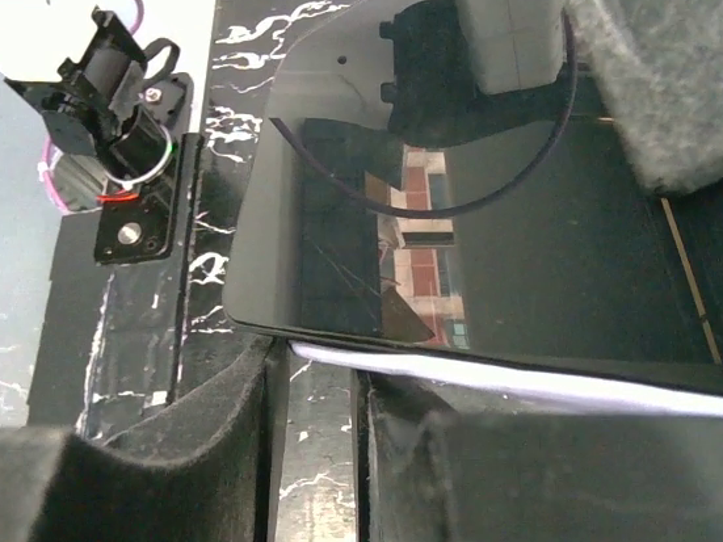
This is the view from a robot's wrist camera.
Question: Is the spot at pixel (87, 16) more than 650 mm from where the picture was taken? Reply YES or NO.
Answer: NO

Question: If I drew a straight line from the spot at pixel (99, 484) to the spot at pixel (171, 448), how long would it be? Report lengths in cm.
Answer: Around 3 cm.

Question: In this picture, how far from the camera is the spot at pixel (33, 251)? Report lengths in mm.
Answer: Around 497 mm.

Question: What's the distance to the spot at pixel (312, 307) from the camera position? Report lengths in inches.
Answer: About 5 in.

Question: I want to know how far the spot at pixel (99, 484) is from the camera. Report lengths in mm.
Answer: The camera is 40 mm from the spot at pixel (99, 484).

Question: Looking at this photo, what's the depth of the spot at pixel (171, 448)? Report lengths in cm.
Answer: It's roughly 7 cm from the lens.

